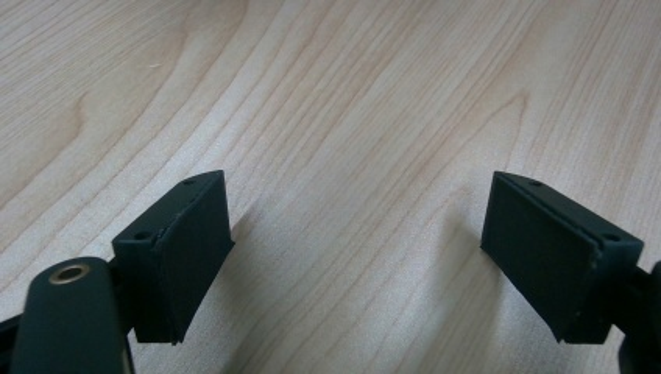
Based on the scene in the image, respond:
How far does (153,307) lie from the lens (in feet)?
0.205

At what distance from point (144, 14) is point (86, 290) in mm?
133

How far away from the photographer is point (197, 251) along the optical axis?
0.073 m

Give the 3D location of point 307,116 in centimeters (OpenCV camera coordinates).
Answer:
(-0.8, -2.6, 12.3)

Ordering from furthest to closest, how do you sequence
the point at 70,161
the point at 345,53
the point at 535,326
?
the point at 345,53, the point at 70,161, the point at 535,326

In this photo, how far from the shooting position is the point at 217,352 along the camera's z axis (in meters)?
0.090

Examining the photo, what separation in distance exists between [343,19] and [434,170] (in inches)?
3.09

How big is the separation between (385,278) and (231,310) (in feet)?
0.148

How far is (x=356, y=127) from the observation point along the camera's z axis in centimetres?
12.1

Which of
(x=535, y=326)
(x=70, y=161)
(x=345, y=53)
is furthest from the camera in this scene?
(x=345, y=53)

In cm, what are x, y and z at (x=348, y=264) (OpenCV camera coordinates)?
(0.5, 2.3, 10.1)

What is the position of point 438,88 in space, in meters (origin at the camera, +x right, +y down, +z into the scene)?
(0.041, -0.038, 0.129)

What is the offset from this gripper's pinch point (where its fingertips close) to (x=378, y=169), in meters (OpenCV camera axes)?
(0.006, -0.014, 0.001)

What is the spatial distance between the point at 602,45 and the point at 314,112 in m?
0.125

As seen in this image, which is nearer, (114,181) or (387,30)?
(114,181)

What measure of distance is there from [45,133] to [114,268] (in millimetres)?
90

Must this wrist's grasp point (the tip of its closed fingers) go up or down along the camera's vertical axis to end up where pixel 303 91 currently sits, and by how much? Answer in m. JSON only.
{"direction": "up", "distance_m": 0.044}

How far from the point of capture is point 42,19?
0.466ft

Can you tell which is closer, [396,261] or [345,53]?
[396,261]

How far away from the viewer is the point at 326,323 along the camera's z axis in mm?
94

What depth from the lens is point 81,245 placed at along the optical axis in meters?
0.102

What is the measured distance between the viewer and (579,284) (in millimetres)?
63

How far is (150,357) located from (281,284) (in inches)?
1.48

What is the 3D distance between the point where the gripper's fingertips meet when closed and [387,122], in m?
0.034

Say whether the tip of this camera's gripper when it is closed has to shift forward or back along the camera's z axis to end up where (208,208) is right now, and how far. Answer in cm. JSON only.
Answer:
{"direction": "back", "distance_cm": 3.5}

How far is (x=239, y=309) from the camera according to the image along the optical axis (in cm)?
9.5

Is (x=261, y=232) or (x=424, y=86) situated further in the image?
(x=424, y=86)
